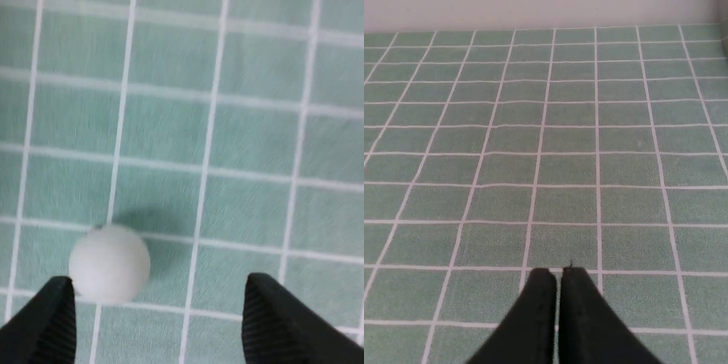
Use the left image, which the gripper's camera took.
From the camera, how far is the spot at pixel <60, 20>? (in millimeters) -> That's 244 millimeters.
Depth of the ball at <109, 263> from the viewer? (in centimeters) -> It's about 21.5 centimeters away.
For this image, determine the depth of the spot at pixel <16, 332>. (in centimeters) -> I'd estimate 8.5 centimeters.
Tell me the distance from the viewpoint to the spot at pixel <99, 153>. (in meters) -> 0.248 meters or so.
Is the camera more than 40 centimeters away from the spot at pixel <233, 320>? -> No
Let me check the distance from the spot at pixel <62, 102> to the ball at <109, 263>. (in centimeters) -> That's roughly 9.3 centimeters.
